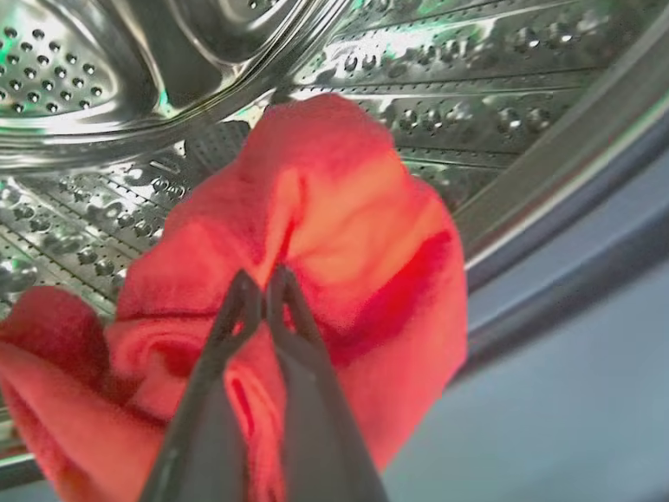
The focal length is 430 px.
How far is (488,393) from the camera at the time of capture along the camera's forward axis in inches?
6.44

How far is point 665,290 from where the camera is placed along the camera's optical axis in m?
0.14

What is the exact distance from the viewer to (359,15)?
0.36 meters

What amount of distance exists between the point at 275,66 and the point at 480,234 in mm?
306

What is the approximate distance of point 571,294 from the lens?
0.16 metres

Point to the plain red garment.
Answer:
[345, 205]

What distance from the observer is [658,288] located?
145 millimetres

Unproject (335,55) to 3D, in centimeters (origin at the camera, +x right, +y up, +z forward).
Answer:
(0.0, 16.9, 37.5)

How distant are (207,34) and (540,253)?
0.33 metres

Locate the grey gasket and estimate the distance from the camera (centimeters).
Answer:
(631,300), 14.9 centimeters

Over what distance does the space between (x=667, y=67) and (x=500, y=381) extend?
0.379 ft

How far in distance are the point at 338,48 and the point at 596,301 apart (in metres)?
0.30

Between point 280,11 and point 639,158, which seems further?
point 280,11

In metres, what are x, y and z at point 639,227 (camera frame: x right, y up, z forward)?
(0.097, 0.007, 0.149)

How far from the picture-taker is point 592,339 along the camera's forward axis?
0.505ft

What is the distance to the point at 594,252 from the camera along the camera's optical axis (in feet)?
0.51

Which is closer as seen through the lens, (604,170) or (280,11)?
(604,170)

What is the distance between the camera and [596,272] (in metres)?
0.15
